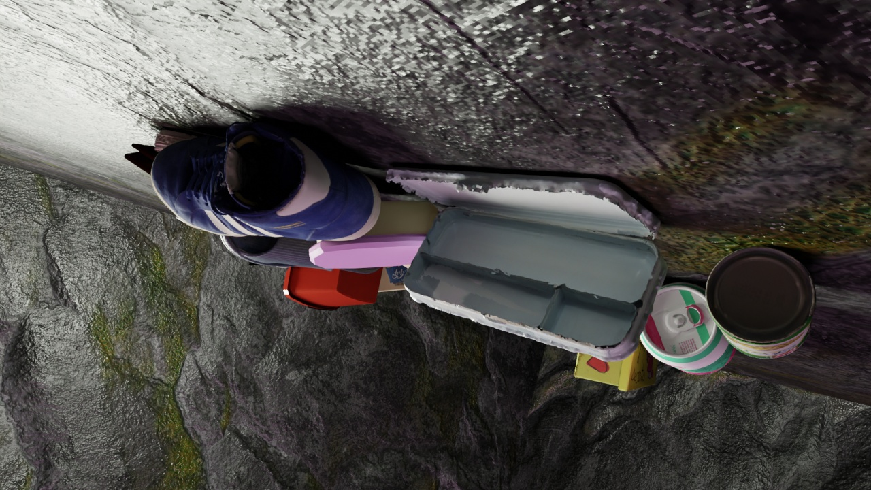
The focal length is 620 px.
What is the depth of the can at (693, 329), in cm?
69.6
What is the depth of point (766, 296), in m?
0.430
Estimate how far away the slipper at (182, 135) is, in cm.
62.1
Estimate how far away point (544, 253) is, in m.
0.414
